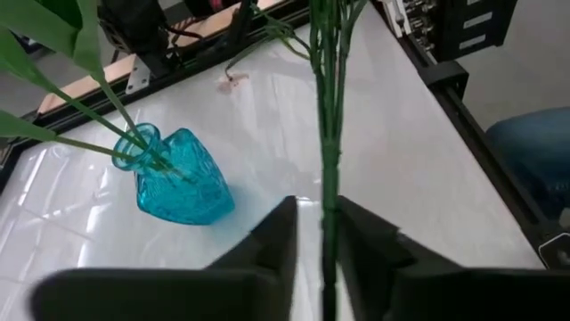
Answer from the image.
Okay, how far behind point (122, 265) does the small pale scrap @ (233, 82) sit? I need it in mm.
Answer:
The extra depth of the small pale scrap @ (233, 82) over point (122, 265) is 106 mm.
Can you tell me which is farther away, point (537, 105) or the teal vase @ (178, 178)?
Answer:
When point (537, 105) and the teal vase @ (178, 178) are compared by camera distance, the farther is point (537, 105).
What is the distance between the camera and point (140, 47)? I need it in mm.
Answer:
The photo places point (140, 47) at a depth of 456 mm.
